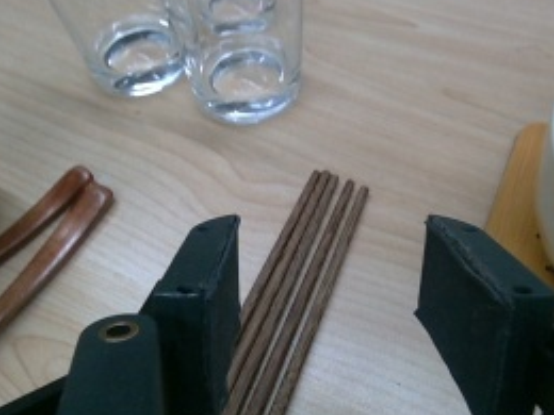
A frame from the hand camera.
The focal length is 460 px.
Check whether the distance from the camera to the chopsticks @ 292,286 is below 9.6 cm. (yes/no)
no
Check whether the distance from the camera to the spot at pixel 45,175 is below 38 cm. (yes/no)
yes
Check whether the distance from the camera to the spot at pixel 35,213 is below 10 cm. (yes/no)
no
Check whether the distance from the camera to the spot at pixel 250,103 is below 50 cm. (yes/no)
yes
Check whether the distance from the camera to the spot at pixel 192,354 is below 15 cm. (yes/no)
yes
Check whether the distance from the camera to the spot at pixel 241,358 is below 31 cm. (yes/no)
yes
